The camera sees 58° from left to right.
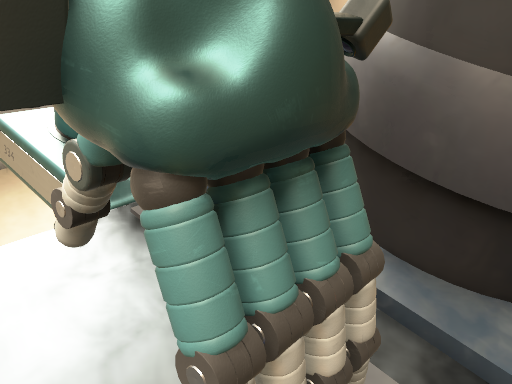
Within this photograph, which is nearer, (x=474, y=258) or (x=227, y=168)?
(x=227, y=168)

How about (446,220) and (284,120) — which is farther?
(446,220)

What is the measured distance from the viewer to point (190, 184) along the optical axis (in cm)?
11.1

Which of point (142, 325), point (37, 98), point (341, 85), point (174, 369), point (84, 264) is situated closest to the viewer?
point (37, 98)

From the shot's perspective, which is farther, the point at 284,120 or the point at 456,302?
the point at 456,302

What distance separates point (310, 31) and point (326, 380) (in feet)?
0.367

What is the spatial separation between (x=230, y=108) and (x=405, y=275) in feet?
1.319

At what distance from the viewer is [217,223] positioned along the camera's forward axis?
4.62 inches

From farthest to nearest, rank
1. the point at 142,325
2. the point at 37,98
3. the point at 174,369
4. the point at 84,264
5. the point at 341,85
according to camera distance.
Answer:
the point at 84,264 → the point at 142,325 → the point at 174,369 → the point at 341,85 → the point at 37,98

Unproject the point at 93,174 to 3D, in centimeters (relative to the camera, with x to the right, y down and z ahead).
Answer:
(-6.8, -0.7, 19.3)

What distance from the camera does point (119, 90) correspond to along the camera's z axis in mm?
102

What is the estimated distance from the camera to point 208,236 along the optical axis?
0.371 feet

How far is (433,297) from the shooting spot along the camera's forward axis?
0.439 m

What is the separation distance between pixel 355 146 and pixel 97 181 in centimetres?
36.5

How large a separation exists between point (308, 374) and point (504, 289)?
1.219 feet

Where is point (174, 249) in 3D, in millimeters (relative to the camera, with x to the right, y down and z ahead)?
(-20, 14, 110)

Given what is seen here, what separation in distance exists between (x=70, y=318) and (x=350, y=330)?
267 millimetres

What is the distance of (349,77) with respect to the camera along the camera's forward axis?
0.144 meters

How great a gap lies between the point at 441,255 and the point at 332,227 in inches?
13.37

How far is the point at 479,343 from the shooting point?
0.396 m

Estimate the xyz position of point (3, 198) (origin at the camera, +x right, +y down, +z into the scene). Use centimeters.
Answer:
(-102.5, 2.6, 186.1)

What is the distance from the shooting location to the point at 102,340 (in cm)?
34.9

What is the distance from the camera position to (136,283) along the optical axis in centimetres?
40.8
